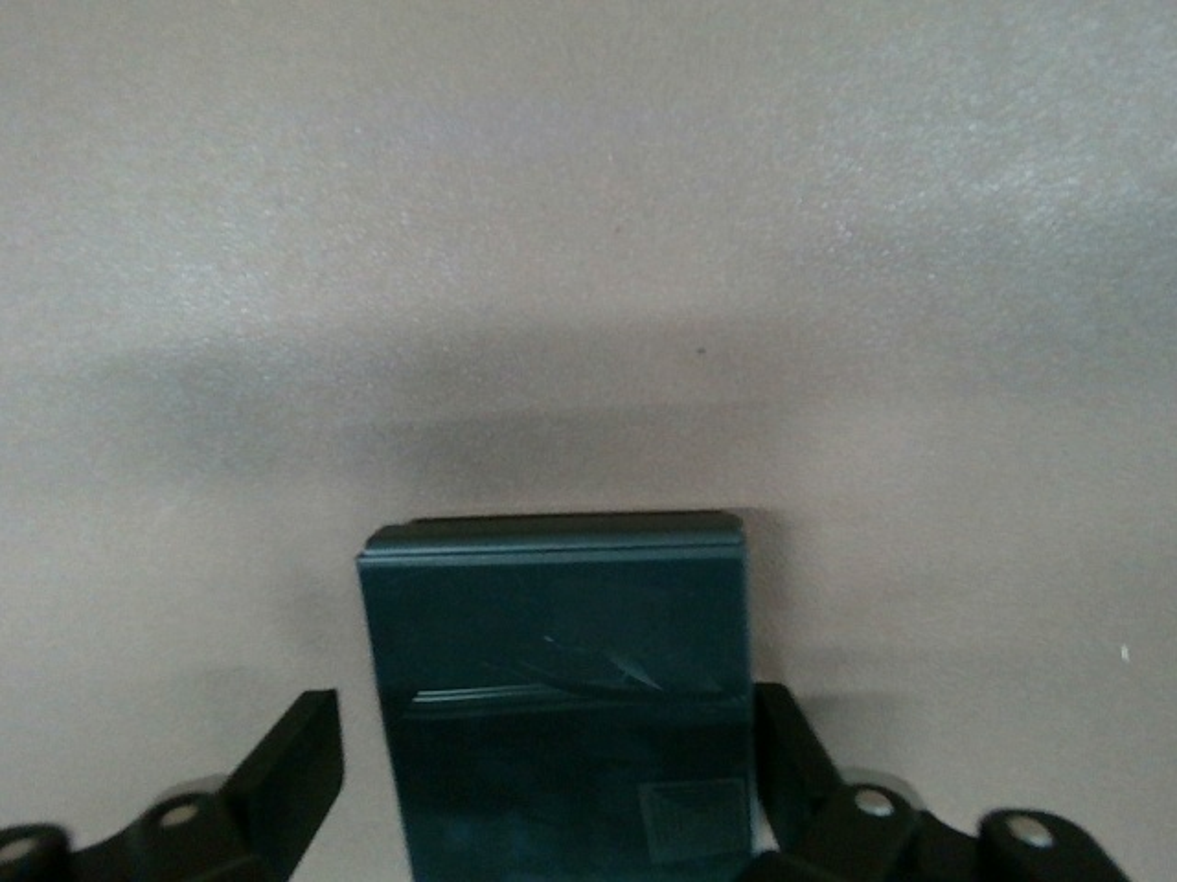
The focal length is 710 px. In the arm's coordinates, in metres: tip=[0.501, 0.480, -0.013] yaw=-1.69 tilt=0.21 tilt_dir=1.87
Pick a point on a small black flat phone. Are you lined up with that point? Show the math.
Small black flat phone: pixel (561, 680)
Spot straight below the gripper: (545, 702)
Error right in the image ≈ 0.011 m
Error up in the image ≈ 0.025 m
Image right, in the arm's axes = (cos(yaw), sin(yaw)) = (cos(-1.69), sin(-1.69)) = (-0.119, -0.993)
Image up, in the arm's axes = (-sin(yaw), cos(yaw)) = (0.993, -0.119)
Move = error right × image right + error up × image up = 0.011 × (-0.119, -0.993) + 0.025 × (0.993, -0.119) = (0.024, -0.014) m
Target = tip + move = (0.501, 0.480) + (0.024, -0.014) = (0.525, 0.466) m
Length of the move = √(0.024² + (-0.014)²) = 0.028 m
Lined up (within 0.02 m)? 0.028 ≥ 0.02, so no
